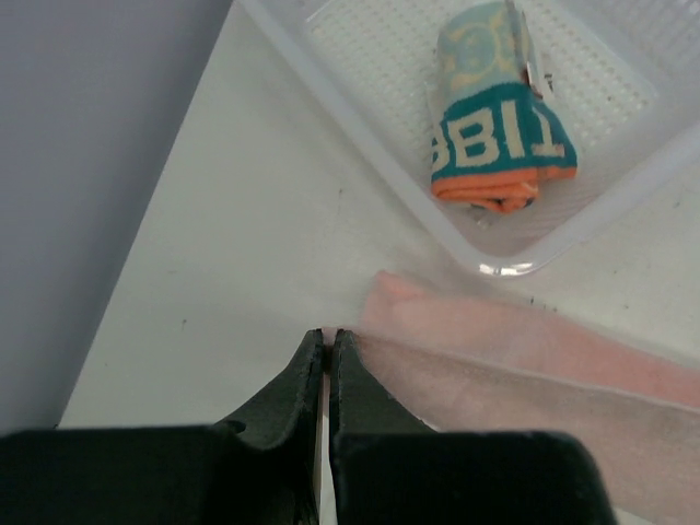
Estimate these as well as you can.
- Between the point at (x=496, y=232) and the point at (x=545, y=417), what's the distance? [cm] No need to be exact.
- 14 centimetres
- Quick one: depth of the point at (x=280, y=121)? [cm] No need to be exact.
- 40 centimetres
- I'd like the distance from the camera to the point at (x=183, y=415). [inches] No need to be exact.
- 15 inches
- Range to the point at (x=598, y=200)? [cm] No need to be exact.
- 24 centimetres
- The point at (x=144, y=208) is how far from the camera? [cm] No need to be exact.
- 42 centimetres
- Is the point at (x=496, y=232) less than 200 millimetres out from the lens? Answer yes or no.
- No
